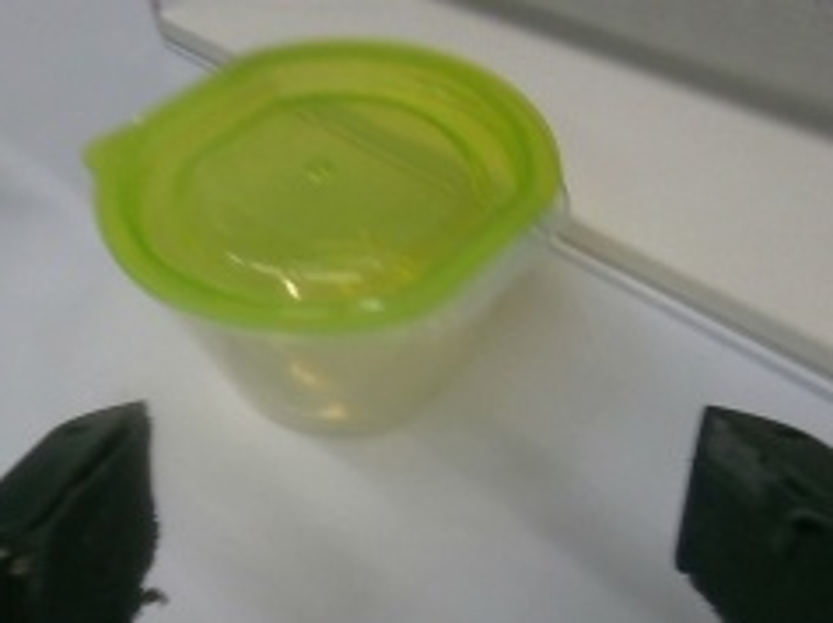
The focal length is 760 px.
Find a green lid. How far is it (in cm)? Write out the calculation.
Location: (330, 183)
Edge pixels: (104, 226), (555, 147)
Span in the image = √((555 − 104)² + (226 − 147)²) = 458 px
Physical span ≈ 10.3 cm
Depth = focal length × physical span / span in the image = 760 × 10.3 / 458 = 17.1 cm
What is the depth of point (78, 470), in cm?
7.9
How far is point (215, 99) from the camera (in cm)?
19.9
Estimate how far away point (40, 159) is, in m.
0.296
